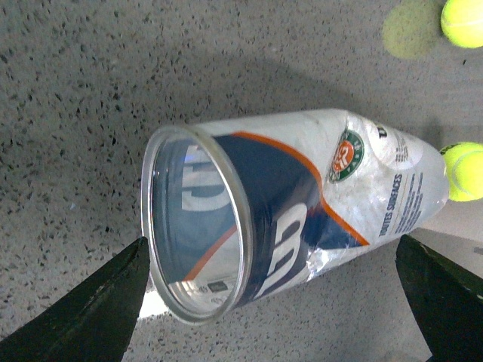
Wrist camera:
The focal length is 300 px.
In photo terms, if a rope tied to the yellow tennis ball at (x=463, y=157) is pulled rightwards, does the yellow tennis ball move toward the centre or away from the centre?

away from the centre

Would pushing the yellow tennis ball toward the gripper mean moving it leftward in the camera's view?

yes

